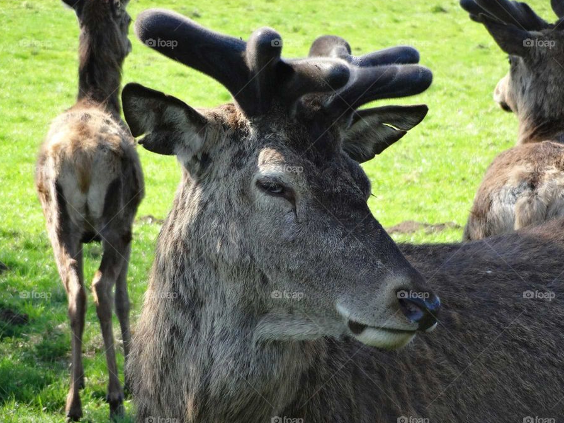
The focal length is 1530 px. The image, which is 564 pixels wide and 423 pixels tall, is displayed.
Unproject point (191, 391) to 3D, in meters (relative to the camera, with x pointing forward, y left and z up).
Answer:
(7.45, 0.44, -0.88)

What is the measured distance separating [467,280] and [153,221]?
12883 millimetres

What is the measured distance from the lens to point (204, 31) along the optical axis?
7.57 m

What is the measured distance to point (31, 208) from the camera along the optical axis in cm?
2194

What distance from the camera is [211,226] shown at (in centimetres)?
756

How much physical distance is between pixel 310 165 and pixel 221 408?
1248 mm

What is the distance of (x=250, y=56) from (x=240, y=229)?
831mm

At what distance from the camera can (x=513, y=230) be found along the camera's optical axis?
13.4 m

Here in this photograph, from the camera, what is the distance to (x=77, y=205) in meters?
13.2

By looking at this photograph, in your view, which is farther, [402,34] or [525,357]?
[402,34]

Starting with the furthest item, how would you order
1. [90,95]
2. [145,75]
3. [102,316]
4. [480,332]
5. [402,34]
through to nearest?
1. [402,34]
2. [145,75]
3. [90,95]
4. [102,316]
5. [480,332]

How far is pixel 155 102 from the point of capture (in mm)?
7309

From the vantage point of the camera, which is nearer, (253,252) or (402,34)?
(253,252)

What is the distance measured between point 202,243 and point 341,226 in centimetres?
96

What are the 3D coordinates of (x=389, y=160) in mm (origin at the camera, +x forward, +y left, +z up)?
(28929, -2035, 973)

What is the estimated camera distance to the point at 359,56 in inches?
357

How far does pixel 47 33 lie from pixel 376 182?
18.2 metres

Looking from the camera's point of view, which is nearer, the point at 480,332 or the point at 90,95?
the point at 480,332

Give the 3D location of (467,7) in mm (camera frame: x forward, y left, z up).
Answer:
(17582, -2136, 2346)

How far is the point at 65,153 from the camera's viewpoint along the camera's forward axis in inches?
518

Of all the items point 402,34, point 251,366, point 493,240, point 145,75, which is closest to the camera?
point 251,366

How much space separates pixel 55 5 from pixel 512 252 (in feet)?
125

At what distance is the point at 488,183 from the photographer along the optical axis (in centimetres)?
1424
